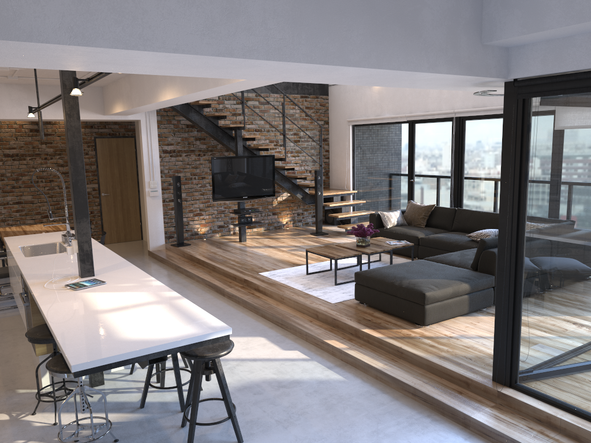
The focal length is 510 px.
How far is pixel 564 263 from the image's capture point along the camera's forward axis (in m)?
3.13

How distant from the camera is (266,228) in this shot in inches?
402

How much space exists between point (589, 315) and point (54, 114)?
25.1ft

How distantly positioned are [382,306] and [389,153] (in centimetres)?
492

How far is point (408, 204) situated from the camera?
828 cm

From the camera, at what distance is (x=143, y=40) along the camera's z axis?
6.34ft

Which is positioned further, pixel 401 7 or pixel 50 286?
pixel 50 286

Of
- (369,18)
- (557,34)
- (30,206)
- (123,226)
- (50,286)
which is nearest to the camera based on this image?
(369,18)

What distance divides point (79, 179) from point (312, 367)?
2421 millimetres

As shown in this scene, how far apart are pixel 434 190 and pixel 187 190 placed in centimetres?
433

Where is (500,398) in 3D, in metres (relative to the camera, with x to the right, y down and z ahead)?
(1.39, 1.15, 3.47)

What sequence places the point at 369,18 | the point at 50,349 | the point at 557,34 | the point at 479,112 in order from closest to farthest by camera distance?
1. the point at 369,18
2. the point at 557,34
3. the point at 50,349
4. the point at 479,112

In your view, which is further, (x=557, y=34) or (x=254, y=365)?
(x=254, y=365)

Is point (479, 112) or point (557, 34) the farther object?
point (479, 112)

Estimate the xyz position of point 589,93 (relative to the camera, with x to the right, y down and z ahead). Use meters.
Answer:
(1.67, -0.77, 2.90)

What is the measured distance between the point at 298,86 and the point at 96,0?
28.4ft

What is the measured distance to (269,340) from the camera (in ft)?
16.4

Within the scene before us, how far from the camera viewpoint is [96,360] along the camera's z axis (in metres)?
2.42

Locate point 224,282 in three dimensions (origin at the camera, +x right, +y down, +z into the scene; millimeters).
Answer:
(-940, 705, 6801)

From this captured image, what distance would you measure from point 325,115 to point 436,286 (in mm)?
6618

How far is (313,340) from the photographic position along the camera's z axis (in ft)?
15.9

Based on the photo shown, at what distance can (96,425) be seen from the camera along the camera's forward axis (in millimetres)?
3270

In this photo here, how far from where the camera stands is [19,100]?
7612 millimetres
